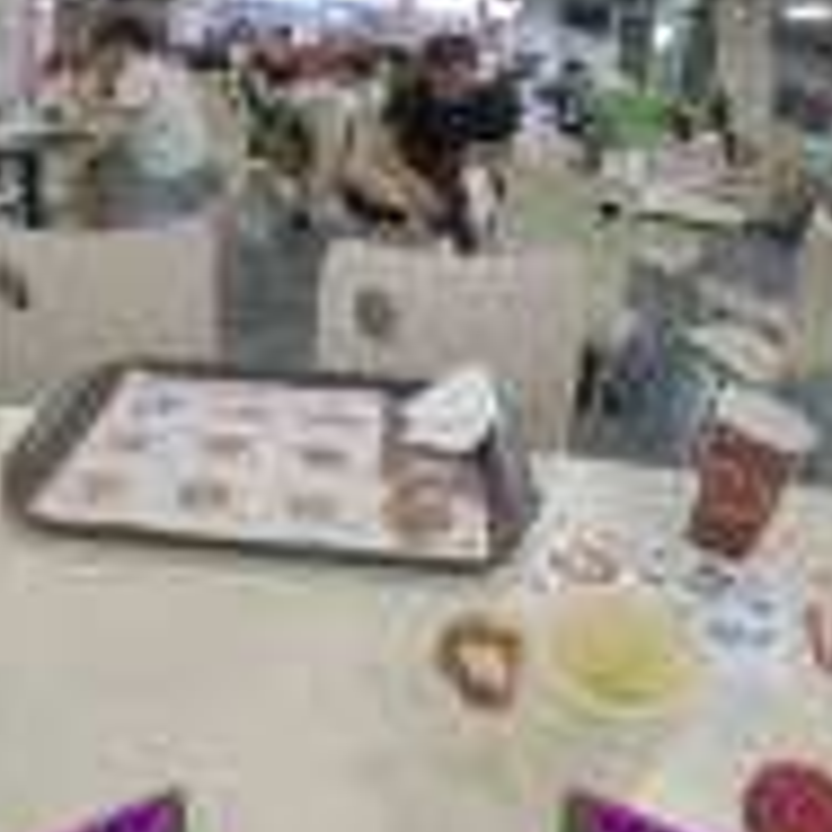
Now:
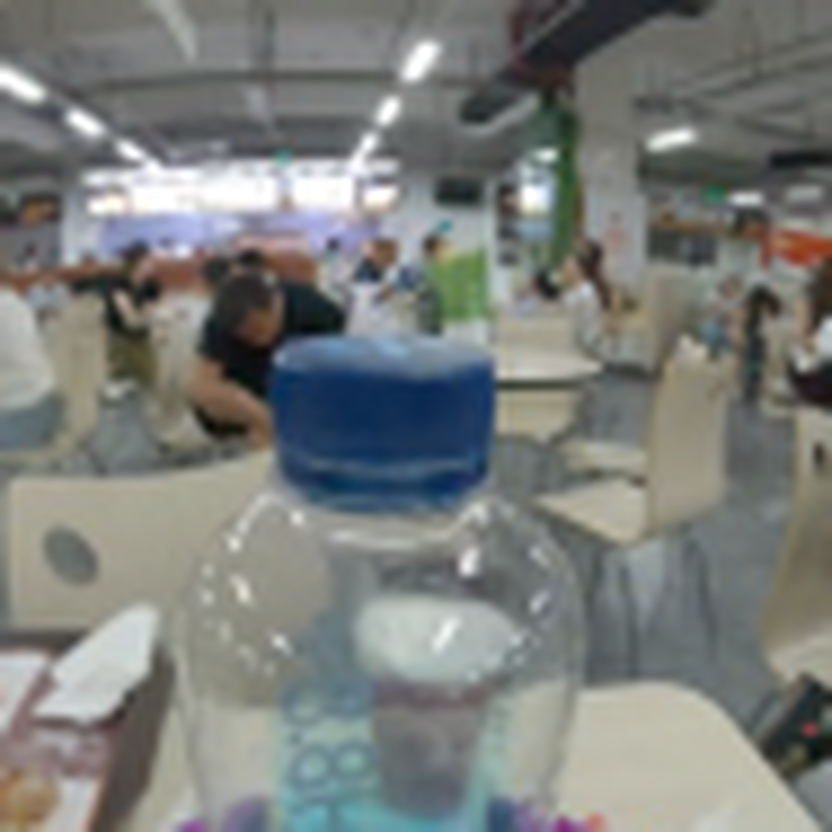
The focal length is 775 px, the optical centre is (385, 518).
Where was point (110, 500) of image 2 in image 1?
[417, 269]
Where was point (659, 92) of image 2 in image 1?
out of view
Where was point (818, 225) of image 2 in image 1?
out of view
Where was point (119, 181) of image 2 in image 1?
out of view
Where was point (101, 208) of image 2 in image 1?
out of view
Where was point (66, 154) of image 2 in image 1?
out of view
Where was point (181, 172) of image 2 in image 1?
out of view
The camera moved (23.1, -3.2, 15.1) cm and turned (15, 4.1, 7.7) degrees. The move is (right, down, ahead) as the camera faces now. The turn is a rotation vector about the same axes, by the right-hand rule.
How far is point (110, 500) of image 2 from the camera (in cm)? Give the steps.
Same point in image 1: (417, 269)
Lens distortion: too large to triangulate
Depth ≈ 75.2 cm
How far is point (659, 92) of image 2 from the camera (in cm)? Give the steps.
Same point in image 1: out of view, so can't triangulate
Depth ≈ 613.7 cm
